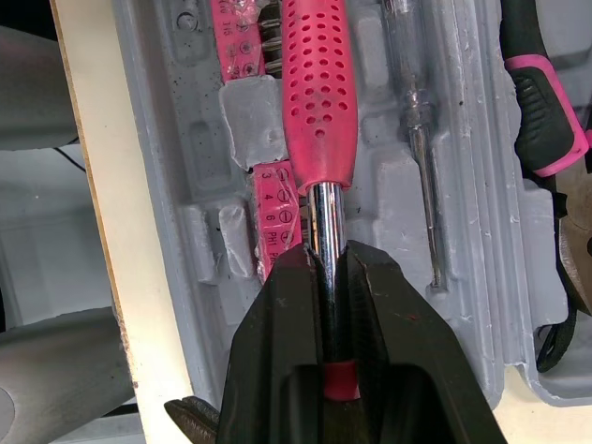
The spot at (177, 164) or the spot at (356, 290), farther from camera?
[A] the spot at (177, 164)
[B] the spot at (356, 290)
A
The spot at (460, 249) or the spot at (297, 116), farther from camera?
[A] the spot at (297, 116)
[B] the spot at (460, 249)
B
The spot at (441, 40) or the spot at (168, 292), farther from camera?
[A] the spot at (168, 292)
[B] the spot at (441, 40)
A
